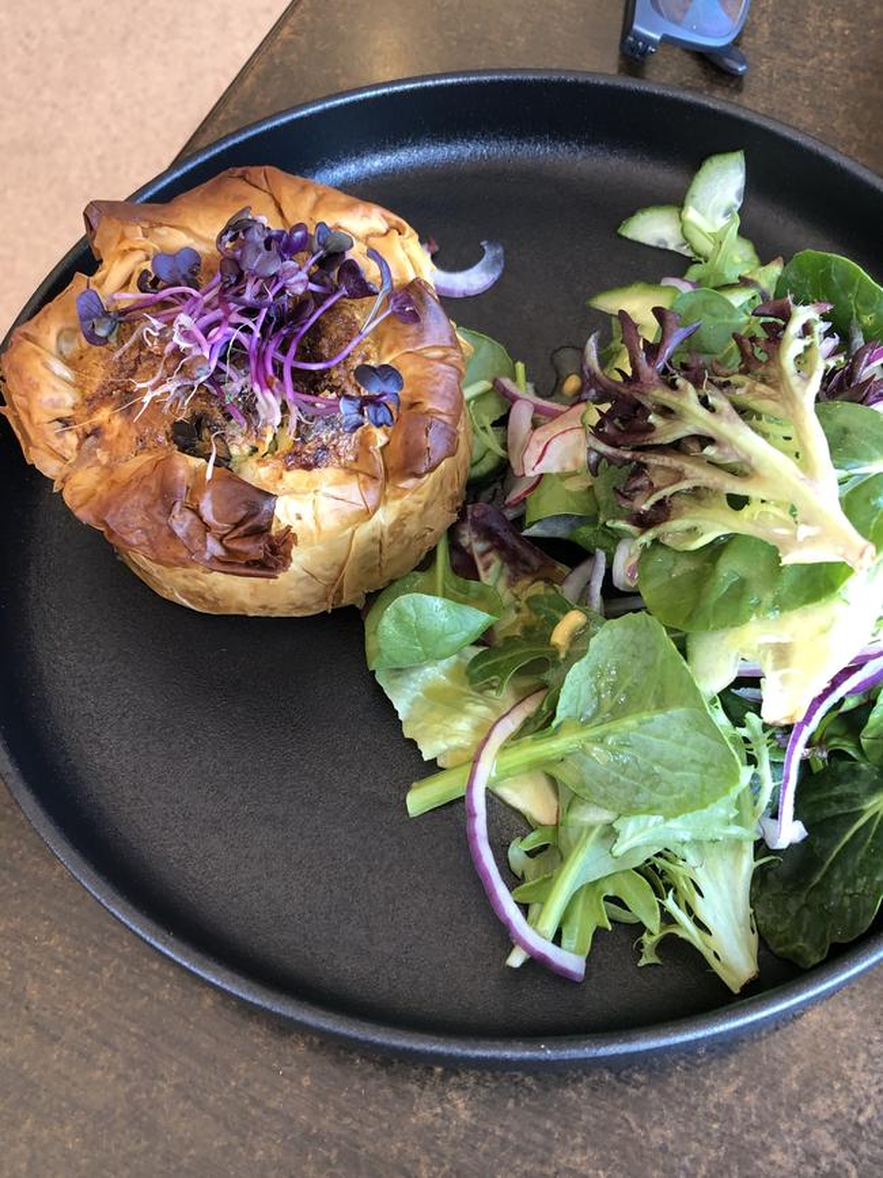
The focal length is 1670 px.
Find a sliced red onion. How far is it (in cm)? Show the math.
Location: (485, 852)
Edges: (491, 727), (550, 969)
Apparent size = sqrt((550 - 491)^2 + (969 - 727)^2) = 249 px
Actual size: about 5.6 cm
Distance = focal length * actual size / apparent size = 1670 * 5.6 / 249 = 37.6 cm
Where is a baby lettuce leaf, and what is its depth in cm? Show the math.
Location: (620, 734)
Edges: (413, 786), (709, 712)
Apparent size = sqrt((709 - 413)^2 + (786 - 712)^2) = 305 px
Actual size: about 6.6 cm
Distance = focal length * actual size / apparent size = 1670 * 6.6 / 305 = 36.1 cm
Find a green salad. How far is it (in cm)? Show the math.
Location: (664, 614)
Edges: (637, 961), (732, 152)
Apparent size = sqrt((732 - 637)^2 + (961 - 152)^2) = 815 px
Actual size: about 18.1 cm
Distance = focal length * actual size / apparent size = 1670 * 18.1 / 815 = 37.1 cm
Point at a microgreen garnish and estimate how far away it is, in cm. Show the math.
Location: (257, 325)
Edges: (78, 311), (417, 319)
Apparent size = sqrt((417 - 78)^2 + (319 - 311)^2) = 339 px
Actual size: about 7.5 cm
Distance = focal length * actual size / apparent size = 1670 * 7.5 / 339 = 36.9 cm
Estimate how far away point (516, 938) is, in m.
0.366
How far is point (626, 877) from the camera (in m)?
0.369
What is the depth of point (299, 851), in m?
0.382
